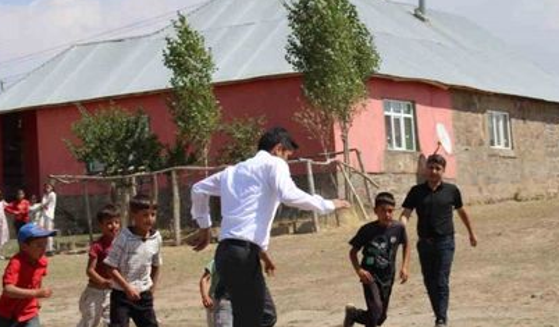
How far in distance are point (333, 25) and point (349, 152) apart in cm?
318

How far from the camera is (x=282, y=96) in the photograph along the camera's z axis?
33.2 metres

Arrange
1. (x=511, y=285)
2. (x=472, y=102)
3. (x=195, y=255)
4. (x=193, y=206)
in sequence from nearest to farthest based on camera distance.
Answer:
(x=193, y=206) < (x=511, y=285) < (x=195, y=255) < (x=472, y=102)

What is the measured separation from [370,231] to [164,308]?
807 centimetres

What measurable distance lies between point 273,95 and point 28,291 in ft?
78.2

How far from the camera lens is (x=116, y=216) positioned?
10.7 metres

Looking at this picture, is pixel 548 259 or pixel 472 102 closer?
pixel 548 259

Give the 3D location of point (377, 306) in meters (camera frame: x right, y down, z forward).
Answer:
(0.87, 1.26, 11.31)

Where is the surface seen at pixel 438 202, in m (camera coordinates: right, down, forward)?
(1.64, 0.40, 13.15)

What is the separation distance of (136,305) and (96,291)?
157 cm

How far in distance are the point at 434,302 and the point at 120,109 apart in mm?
22294

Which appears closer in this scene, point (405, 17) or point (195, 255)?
point (195, 255)

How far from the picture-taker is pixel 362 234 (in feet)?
38.4

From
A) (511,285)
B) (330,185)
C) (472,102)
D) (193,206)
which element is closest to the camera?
(193,206)

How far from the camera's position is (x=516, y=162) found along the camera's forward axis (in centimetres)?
3976

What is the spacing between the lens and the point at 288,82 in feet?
109

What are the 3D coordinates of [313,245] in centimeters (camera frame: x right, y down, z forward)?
(66, 158, 2469)

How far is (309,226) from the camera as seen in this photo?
1070 inches

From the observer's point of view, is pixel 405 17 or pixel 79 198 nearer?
pixel 79 198

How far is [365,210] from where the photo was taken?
28.4 meters

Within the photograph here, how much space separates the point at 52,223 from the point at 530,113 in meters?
18.3

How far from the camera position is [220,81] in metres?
33.5

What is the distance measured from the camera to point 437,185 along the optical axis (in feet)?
43.4
